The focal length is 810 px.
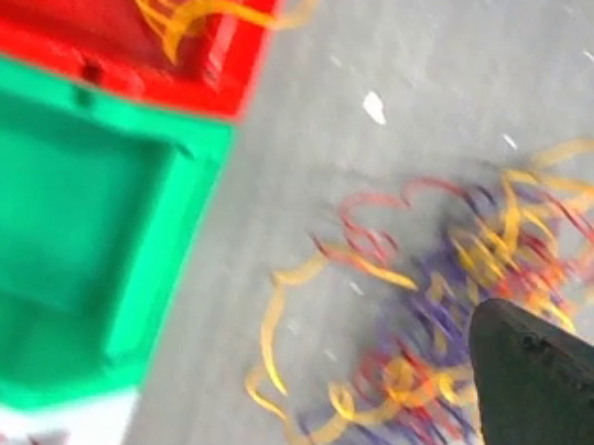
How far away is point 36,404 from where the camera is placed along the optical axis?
0.960 feet

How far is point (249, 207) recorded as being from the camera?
36.2 cm

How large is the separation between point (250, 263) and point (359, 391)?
0.083 metres

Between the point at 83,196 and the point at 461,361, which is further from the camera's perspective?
the point at 461,361

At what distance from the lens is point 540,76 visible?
1.189ft

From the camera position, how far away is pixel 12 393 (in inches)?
11.34

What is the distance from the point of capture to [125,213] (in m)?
0.353

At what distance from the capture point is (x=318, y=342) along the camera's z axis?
1.259 ft

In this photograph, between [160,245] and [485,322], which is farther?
[160,245]

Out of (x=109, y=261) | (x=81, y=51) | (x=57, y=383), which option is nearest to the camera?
(x=81, y=51)

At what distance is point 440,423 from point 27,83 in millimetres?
255

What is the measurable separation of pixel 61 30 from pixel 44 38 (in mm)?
30

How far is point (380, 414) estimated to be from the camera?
397 mm

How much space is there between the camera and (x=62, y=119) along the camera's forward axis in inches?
13.35

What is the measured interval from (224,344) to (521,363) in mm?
267

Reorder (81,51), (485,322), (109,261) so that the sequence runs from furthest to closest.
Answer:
(109,261)
(81,51)
(485,322)

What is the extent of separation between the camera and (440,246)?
378 mm

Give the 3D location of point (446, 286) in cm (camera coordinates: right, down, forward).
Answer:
(6.8, 2.9, 38.3)

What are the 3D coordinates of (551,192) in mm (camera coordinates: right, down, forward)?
(115, -14, 378)

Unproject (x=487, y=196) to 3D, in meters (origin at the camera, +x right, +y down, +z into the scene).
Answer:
(0.085, -0.012, 0.374)

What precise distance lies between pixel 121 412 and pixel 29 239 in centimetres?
8.5

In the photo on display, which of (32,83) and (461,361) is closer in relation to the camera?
(32,83)

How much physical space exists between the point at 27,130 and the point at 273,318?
5.47 inches
